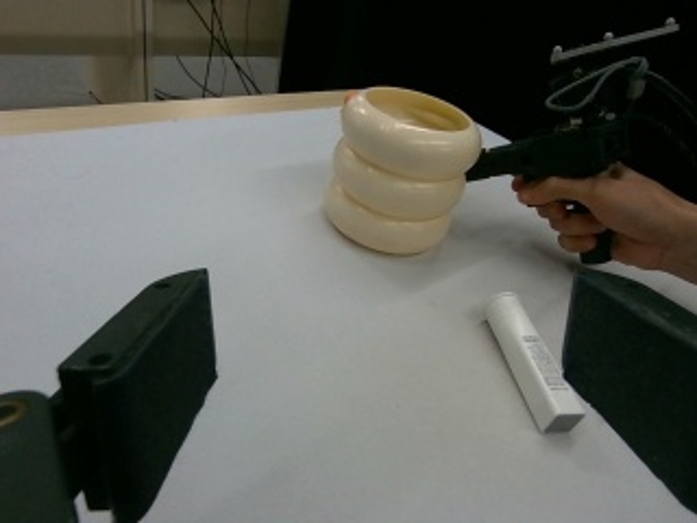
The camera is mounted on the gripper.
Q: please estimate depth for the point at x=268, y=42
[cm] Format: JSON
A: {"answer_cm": 182.3}
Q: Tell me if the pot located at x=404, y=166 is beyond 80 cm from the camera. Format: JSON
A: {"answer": false}
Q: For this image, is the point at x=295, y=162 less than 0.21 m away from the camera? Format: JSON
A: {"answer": false}
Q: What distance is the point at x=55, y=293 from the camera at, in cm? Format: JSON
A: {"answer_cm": 26.2}
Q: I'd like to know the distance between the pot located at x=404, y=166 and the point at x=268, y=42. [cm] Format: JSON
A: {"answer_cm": 173.0}
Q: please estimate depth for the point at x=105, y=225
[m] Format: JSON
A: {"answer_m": 0.319}
